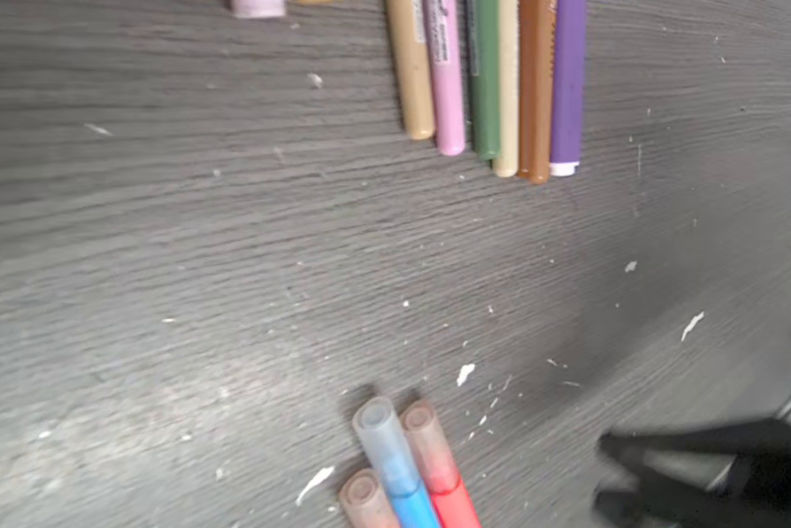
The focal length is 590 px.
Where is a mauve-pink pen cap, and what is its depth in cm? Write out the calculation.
Position in the image: (437, 469)
Edge pixels: (413, 404), (446, 491)
Size in the image = √((446 − 413)² + (491 − 404)²) = 93 px
Real size ≈ 3.7 cm
Depth = focal length × real size ÷ size in the image = 590 × 3.7 ÷ 93 = 23.5 cm
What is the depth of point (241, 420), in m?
0.18
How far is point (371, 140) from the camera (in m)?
0.20
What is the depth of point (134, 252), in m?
0.15
